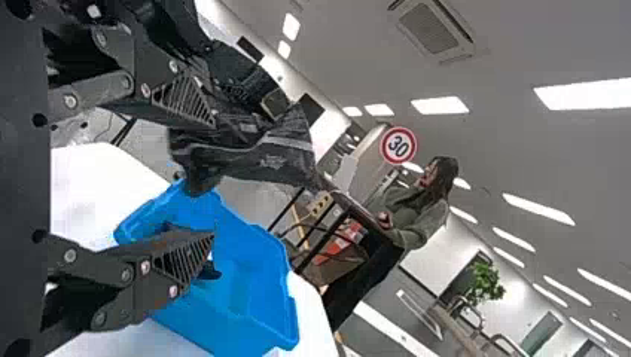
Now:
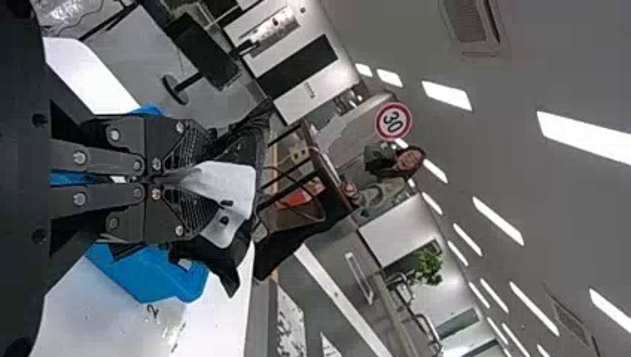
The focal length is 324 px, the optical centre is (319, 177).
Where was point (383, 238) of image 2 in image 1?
[427, 265]
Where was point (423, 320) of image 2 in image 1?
[503, 341]
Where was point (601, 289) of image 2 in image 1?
out of view
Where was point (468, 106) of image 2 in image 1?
[464, 108]
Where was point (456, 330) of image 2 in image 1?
[542, 343]
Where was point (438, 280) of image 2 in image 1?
[501, 291]
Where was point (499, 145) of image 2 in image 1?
[508, 134]
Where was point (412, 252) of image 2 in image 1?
[463, 269]
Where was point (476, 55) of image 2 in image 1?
[454, 61]
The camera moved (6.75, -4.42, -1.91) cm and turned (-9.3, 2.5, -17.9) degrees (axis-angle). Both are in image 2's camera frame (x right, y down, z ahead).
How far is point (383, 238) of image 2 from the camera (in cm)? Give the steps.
In image 1: (427, 265)
Lens distortion: small
With the camera's turn undone = (427, 265) rotated by (9.3, -2.5, 17.9) degrees = (385, 236)
Disparity in x = 385 − 383 = 2 px, too small to triangulate
Depth by eye ≈ 758.7 cm
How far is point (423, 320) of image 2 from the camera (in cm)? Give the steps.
In image 1: (503, 341)
Lens distortion: small
With the camera's turn undone = (503, 341) rotated by (9.3, -2.5, 17.9) degrees = (427, 319)
Disparity in x = 427 − 423 = 4 px, too small to triangulate
Depth by eye ≈ 719.1 cm
